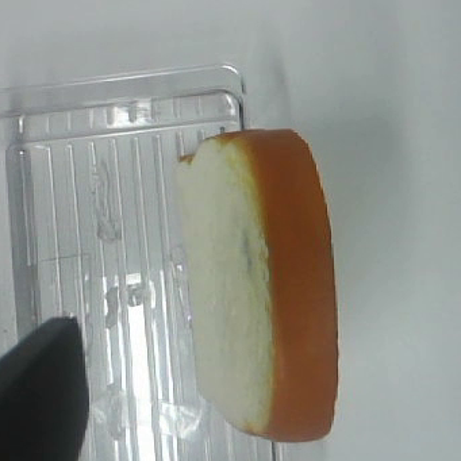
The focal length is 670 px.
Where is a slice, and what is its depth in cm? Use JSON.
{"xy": [256, 221], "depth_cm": 19.6}
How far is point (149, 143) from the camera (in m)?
0.326
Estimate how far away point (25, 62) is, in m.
0.334
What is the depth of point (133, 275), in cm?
32.3
